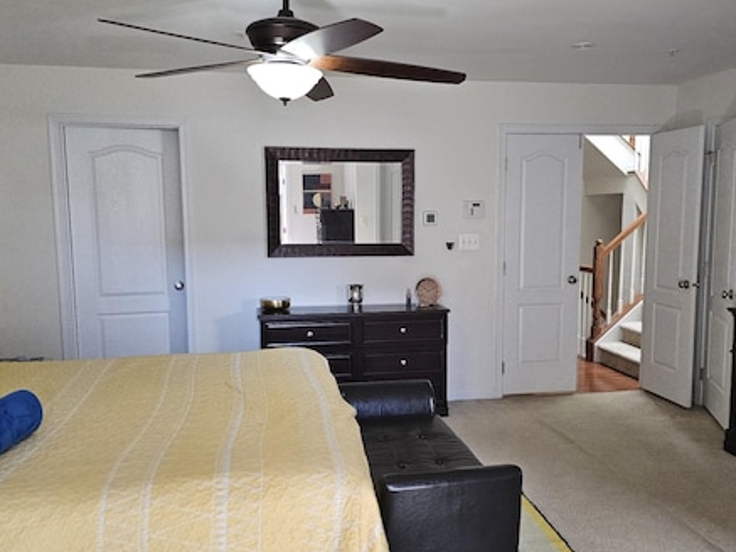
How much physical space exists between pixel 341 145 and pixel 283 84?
2216mm

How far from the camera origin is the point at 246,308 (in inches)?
179

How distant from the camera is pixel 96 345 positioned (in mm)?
4504

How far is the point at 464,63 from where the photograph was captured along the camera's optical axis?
4075mm

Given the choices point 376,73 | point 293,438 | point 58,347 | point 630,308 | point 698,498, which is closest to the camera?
point 293,438

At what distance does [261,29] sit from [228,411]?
1.41 meters

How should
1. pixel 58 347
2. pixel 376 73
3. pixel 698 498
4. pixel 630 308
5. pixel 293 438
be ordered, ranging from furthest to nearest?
pixel 630 308
pixel 58 347
pixel 698 498
pixel 376 73
pixel 293 438

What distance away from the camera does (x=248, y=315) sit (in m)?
4.55

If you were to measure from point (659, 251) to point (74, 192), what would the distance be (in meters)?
4.32

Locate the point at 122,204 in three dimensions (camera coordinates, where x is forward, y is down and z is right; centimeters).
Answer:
(446, -50, -174)

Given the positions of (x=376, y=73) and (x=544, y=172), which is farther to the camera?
(x=544, y=172)

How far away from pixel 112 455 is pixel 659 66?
13.4 ft

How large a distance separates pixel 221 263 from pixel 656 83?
3.57 m

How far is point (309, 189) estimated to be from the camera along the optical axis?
455 centimetres

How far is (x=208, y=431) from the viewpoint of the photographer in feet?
6.66

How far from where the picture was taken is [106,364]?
289cm

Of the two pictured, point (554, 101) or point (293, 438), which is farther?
point (554, 101)

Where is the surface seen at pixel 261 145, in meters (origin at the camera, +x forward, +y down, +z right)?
(4.47, -0.93, -0.75)

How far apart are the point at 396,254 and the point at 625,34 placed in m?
2.11

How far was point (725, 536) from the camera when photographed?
2719mm

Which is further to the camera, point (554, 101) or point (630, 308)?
point (630, 308)

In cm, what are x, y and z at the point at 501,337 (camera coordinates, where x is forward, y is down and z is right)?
(490, 49, 106)

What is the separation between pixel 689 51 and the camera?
377 centimetres
